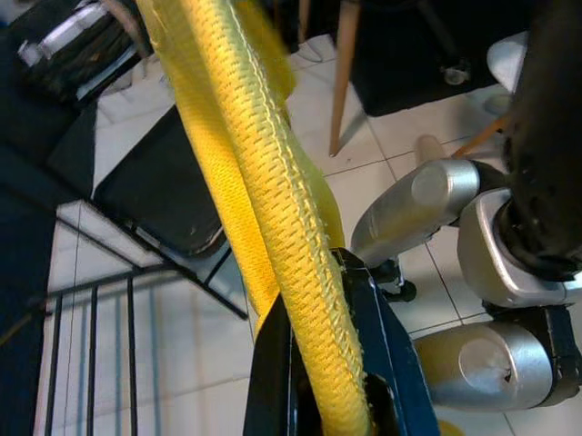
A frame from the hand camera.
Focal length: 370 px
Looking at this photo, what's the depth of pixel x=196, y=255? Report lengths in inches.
28 inches.
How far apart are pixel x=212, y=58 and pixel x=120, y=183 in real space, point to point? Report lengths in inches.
33 inches.
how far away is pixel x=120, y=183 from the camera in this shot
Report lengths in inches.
32 inches.
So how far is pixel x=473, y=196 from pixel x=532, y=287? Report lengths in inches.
6 inches.
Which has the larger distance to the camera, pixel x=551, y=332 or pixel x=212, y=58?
Pixel x=551, y=332.
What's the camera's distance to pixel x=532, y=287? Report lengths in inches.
13 inches.
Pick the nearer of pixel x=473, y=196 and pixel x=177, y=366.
Pixel x=473, y=196.
